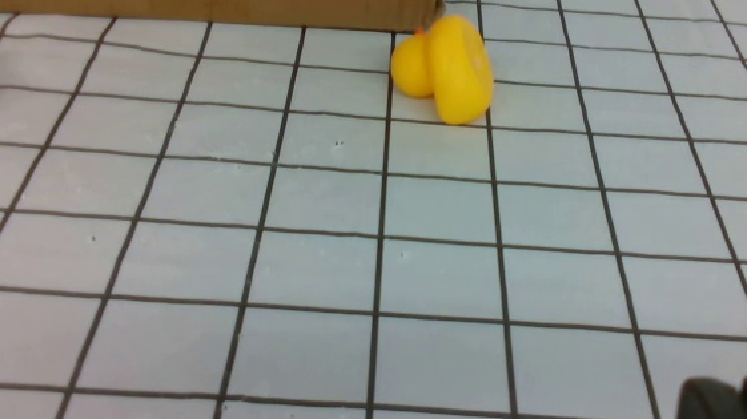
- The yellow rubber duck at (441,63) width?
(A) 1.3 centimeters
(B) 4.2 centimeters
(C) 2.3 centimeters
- B
